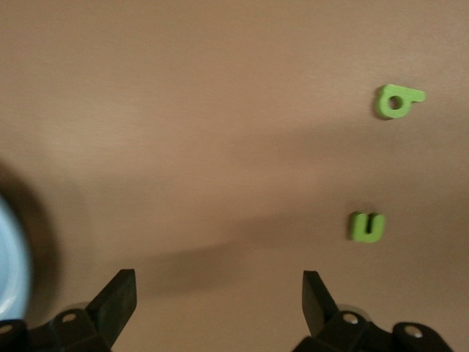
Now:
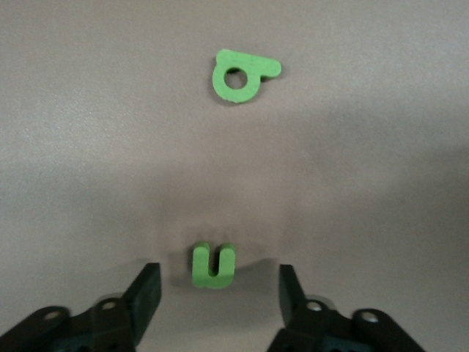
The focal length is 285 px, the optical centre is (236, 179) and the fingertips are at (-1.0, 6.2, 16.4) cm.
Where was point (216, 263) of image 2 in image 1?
[369, 226]
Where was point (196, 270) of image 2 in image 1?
[358, 229]
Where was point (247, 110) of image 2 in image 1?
[400, 123]
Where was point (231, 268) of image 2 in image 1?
[382, 228]
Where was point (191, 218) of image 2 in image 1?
[353, 195]
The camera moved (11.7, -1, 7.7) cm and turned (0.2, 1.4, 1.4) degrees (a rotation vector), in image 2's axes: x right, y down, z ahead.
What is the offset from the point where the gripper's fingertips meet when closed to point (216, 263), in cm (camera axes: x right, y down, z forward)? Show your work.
In image 1: (369, 226)
Lens distortion: small
With the camera's turn undone = (369, 226) rotated by (-0.2, -1.4, -1.4) degrees = (362, 223)
Disparity in x = 362 − 216 = 146 px
Pixels from centre = 362 − 236 = 126 px
Depth = (focal length × move right − pixels from centre × move ahead) / disparity = (285 × 11.7 − 126 × 7.7) / 146 = (3334.5 − 970.2) / 146 = 2364.3 / 146 = 16.2 cm
Right of the camera = (x − centre x) × depth / focal length = (216 − 236) × 16.2 / 285 = -1.1 cm
Down from the camera = (y − centre y) × depth / focal length = (263 − 179) × 16.2 / 285 = 4.8 cm
Offset = (right, down, depth) − fingertips = (-1.1, 4.8, 16.2) − (-1.0, 6.2, 16.4) = (-0.1, -1.4, -0.2) cm
Between the fingers? maybe
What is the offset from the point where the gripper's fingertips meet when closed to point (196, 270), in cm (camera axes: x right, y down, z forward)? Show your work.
In image 1: (358, 229)
Lens distortion: small
With the camera's turn undone = (358, 229) rotated by (-0.2, -1.4, -1.4) degrees = (351, 227)
Disparity in x = 351 − 196 = 155 px
Pixels from centre = 351 − 236 = 115 px
Depth = (focal length × move right − pixels from centre × move ahead) / disparity = (285 × 11.7 − 115 × 7.7) / 155 = (3334.5 − 885.5) / 155 = 2449 / 155 = 15.8 cm
Right of the camera = (x − centre x) × depth / focal length = (196 − 236) × 15.8 / 285 = -2.2 cm
Down from the camera = (y − centre y) × depth / focal length = (270 − 179) × 15.8 / 285 = 5.0 cm
Offset = (right, down, depth) − fingertips = (-2.2, 5.0, 15.8) − (-1.0, 6.2, 16.4) = (-1.2, -1.2, -0.6) cm
Between the fingers? maybe
